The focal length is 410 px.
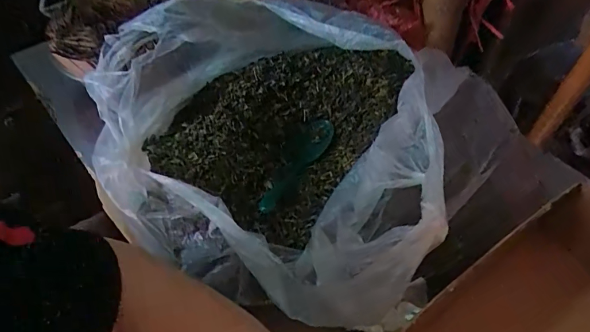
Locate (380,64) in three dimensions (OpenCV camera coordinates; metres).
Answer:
(0.095, -0.112, 0.454)

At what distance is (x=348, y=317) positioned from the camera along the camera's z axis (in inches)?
10.50

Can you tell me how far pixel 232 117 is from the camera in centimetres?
42.3

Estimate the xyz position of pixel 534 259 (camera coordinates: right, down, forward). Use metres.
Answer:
(0.240, 0.094, 0.412)

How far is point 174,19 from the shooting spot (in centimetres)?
39.8

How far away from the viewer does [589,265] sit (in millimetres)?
412

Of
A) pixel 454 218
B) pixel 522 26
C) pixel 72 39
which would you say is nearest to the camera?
pixel 454 218

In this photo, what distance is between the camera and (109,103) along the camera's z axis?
41.4 cm

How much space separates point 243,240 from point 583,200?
321mm

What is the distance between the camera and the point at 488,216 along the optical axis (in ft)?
1.265

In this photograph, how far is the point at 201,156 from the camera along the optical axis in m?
0.390

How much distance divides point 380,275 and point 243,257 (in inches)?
4.56

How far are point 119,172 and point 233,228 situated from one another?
13.1cm

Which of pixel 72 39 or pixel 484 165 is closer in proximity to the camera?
pixel 484 165

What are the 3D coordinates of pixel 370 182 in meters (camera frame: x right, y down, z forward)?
(0.056, 0.012, 0.306)

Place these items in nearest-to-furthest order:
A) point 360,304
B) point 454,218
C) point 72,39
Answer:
1. point 360,304
2. point 454,218
3. point 72,39

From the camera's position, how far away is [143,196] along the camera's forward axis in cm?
37.3

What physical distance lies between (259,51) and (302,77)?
0.200ft

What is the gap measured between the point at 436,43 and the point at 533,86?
0.938 feet

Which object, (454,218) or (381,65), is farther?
(381,65)

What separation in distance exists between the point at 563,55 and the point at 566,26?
5.4cm

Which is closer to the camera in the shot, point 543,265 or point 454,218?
point 454,218

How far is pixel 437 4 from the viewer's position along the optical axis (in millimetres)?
623
